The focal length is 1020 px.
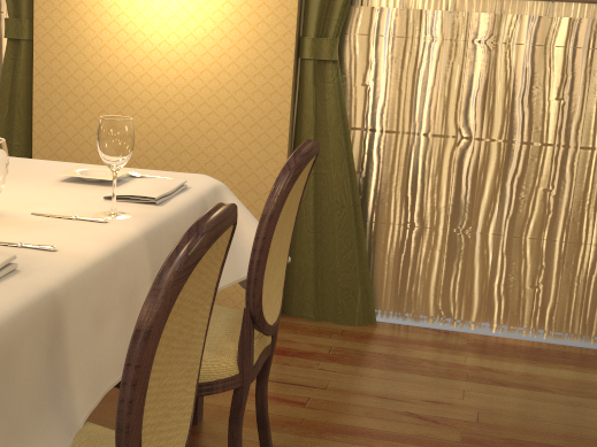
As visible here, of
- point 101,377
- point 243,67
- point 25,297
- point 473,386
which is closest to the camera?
point 25,297

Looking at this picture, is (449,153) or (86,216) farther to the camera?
(449,153)

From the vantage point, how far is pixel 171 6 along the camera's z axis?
3.99 metres

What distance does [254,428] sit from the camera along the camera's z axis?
307cm

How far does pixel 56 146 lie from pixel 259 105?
34.7 inches

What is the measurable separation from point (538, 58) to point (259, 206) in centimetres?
120

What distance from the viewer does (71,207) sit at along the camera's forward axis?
2407mm

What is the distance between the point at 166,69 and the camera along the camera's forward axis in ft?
13.3

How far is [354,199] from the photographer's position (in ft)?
13.4

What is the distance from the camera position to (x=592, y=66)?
3.94 meters

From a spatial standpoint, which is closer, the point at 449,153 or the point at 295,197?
the point at 295,197

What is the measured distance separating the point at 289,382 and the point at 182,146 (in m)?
1.14

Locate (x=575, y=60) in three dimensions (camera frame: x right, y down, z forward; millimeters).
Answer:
(1037, -613, 3954)

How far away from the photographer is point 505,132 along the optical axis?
4.05 metres

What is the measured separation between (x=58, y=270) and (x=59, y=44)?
2.43 meters

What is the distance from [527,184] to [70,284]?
2.58 metres

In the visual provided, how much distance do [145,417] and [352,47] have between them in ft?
9.24

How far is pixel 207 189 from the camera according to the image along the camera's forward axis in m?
2.79

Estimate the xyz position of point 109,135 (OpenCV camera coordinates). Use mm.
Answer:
(-424, -199, 2272)

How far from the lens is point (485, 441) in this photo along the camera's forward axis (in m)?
3.12

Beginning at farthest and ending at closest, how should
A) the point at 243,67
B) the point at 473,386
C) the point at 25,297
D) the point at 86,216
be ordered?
the point at 243,67
the point at 473,386
the point at 86,216
the point at 25,297

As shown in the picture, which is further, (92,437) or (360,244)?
(360,244)

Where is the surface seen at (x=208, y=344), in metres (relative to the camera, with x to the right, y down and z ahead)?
(-0.21, 0.28, 2.37)
